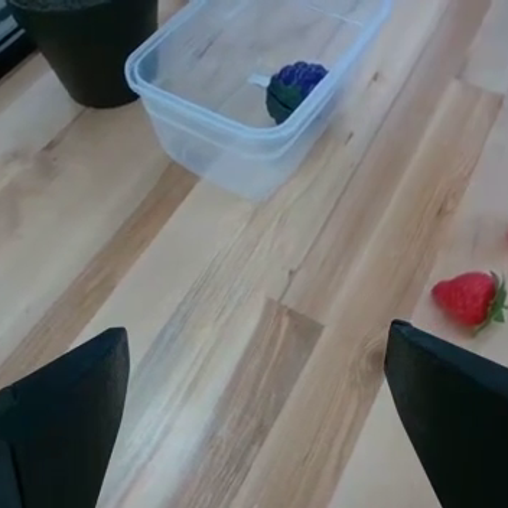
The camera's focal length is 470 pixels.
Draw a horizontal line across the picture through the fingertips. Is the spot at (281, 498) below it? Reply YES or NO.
YES.
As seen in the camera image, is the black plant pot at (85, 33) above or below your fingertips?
Above.
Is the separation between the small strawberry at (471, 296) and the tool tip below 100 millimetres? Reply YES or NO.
NO.
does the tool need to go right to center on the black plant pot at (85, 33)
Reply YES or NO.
NO.
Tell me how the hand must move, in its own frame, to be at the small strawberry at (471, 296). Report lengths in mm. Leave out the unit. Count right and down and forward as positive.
(141, 55, 152)
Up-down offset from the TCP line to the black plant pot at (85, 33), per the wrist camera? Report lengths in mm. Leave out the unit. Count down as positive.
-96
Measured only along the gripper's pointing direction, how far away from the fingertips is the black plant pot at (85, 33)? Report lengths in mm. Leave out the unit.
263
